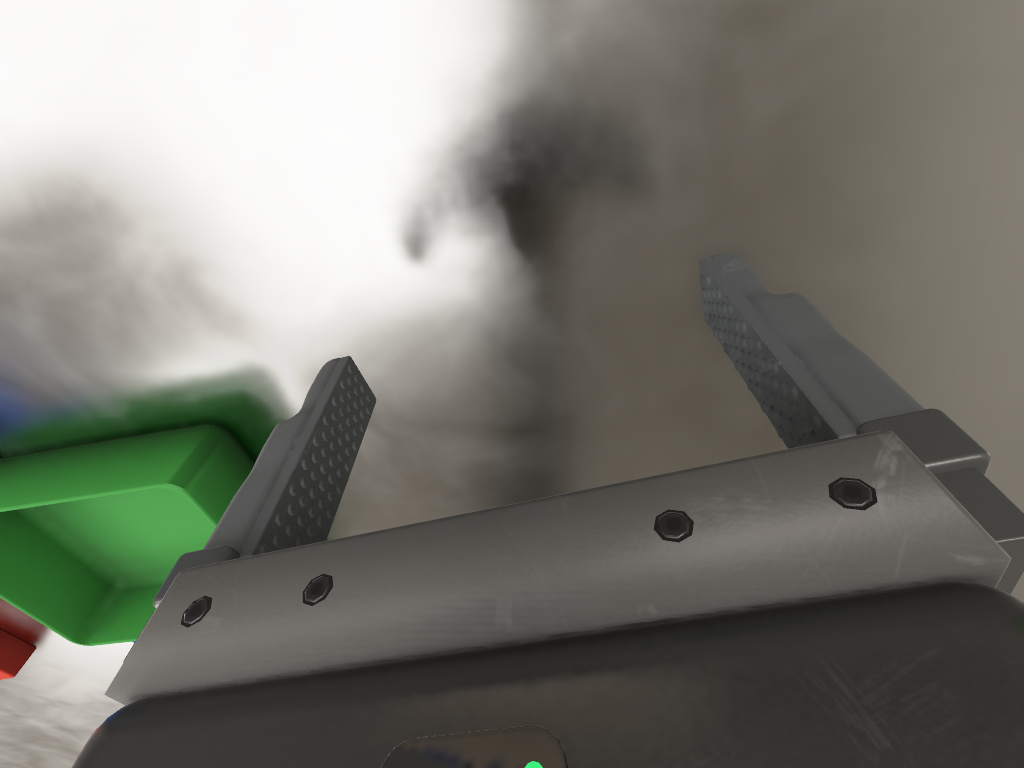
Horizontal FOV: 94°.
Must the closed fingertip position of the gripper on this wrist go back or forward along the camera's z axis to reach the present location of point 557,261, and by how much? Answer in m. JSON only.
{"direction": "forward", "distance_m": 0.048}

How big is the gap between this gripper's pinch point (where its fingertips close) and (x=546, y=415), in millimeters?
105

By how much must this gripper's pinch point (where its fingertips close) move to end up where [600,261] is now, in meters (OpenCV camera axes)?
(0.034, -0.036, 0.048)

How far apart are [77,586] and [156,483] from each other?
17.9cm

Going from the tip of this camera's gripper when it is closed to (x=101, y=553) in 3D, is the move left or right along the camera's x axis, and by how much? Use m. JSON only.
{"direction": "left", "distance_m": 0.277}

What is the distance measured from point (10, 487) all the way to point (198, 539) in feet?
0.32

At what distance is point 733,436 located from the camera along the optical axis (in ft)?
0.86

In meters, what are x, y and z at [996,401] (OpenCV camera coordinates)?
(0.248, 0.009, 0.246)

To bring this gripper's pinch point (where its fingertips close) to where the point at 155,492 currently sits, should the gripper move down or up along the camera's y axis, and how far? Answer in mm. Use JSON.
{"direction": "down", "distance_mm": 79}

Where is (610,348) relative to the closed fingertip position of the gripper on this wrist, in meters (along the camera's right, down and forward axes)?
(0.043, -0.002, 0.073)

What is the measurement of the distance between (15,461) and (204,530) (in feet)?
0.33

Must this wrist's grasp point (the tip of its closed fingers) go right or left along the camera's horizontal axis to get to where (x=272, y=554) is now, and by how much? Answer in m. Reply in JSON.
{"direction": "left", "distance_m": 0.042}

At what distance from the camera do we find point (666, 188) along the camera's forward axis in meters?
0.18

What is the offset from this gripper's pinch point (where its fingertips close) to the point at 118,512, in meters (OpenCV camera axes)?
(-0.245, 0.094, 0.142)

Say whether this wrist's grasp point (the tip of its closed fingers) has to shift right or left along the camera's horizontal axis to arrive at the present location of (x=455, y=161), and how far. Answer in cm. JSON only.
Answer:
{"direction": "left", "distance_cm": 2.4}

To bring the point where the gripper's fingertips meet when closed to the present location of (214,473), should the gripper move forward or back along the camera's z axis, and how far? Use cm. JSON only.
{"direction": "forward", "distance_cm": 8.6}

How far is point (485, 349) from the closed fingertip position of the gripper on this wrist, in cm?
7.6

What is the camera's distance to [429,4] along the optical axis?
0.494ft

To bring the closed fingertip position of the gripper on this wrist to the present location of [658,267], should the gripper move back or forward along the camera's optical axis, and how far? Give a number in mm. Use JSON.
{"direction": "forward", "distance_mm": 49}

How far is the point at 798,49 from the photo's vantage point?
0.517 ft
